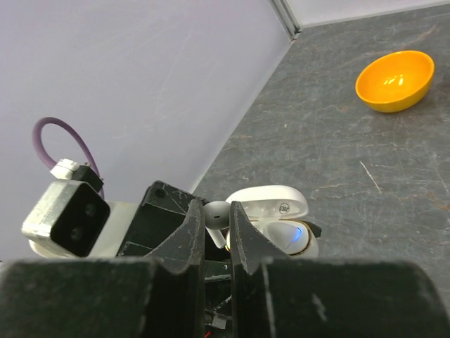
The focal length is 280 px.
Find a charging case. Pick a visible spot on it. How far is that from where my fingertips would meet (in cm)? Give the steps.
Where the fingertips would meet: pixel (220, 208), depth ≈ 14.9 cm
Charging case: pixel (274, 208), depth ≈ 15.9 cm
Ahead = object depth - fingertip depth = 15.9 - 14.9 = 1.0 cm
Right of the fingertips ≈ 3.1 cm
Down from the fingertips ≈ 0.1 cm
Straight-line distance = sqrt(ahead^2 + right^2 + down^2) = sqrt(1.0^2 + 3.1^2 + 0.1^2) = 3.3 cm
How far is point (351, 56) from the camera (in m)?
0.611
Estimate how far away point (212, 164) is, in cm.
71.5
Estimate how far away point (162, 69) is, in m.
0.652
